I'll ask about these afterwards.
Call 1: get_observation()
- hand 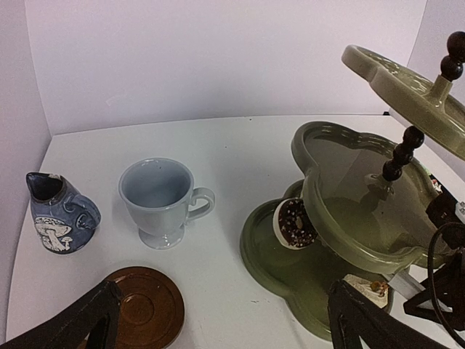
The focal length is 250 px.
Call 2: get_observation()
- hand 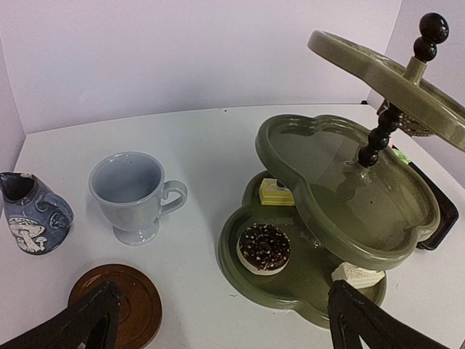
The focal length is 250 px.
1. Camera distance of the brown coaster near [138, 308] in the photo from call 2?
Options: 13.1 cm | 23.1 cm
23.1 cm
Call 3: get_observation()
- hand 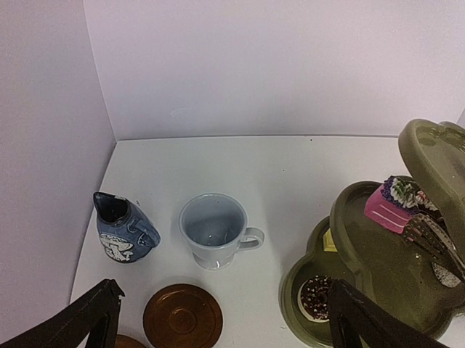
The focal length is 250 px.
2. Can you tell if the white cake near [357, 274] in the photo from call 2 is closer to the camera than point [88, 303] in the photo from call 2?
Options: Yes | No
No
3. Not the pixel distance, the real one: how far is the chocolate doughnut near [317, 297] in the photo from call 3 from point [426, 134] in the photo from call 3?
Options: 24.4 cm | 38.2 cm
24.4 cm
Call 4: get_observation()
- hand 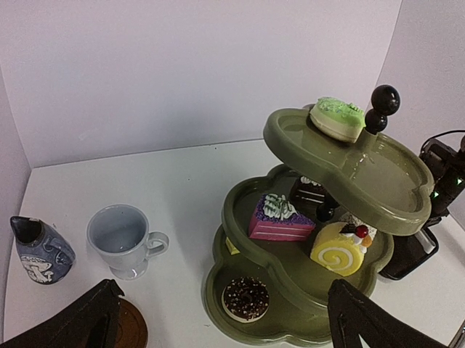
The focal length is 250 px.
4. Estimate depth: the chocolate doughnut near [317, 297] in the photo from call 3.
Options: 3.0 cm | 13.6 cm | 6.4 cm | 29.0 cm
29.0 cm
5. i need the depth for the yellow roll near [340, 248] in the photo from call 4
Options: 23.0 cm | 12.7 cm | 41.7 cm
23.0 cm
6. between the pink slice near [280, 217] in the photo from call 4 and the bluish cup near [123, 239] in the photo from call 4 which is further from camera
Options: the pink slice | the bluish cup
the bluish cup
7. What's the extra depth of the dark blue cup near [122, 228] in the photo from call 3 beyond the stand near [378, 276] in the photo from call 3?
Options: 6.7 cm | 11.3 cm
11.3 cm
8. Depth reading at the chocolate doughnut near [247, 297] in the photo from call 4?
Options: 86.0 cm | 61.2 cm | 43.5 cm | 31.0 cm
31.0 cm
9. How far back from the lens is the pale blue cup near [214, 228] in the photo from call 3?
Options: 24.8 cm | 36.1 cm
36.1 cm
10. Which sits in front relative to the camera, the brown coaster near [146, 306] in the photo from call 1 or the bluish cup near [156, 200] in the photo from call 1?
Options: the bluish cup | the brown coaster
the brown coaster
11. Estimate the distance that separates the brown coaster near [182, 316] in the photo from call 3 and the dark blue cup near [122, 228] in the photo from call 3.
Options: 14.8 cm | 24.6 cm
14.8 cm
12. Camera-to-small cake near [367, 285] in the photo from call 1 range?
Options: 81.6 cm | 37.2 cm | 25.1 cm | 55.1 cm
25.1 cm
